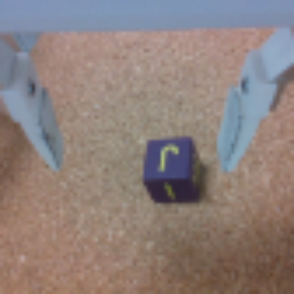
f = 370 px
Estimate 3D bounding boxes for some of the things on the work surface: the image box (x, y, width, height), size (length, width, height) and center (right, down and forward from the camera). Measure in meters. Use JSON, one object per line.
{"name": "purple cube", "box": [144, 136, 56, 67], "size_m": [0.037, 0.035, 0.032], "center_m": [0.020, 0.018, 0.271]}

